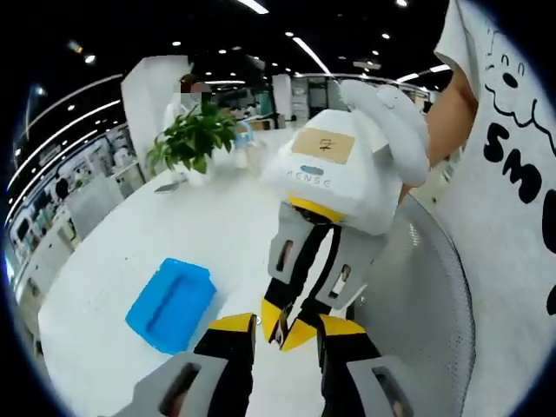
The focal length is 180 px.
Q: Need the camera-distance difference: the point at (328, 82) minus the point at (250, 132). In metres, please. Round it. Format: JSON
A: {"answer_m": 3.50}
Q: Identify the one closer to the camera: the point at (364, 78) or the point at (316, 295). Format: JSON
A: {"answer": "point at (316, 295)"}
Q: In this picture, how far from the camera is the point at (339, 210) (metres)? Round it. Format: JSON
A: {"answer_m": 0.07}
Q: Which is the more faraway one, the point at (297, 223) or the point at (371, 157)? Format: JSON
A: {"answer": "point at (297, 223)"}
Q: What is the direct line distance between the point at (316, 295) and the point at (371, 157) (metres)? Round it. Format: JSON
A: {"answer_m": 0.10}
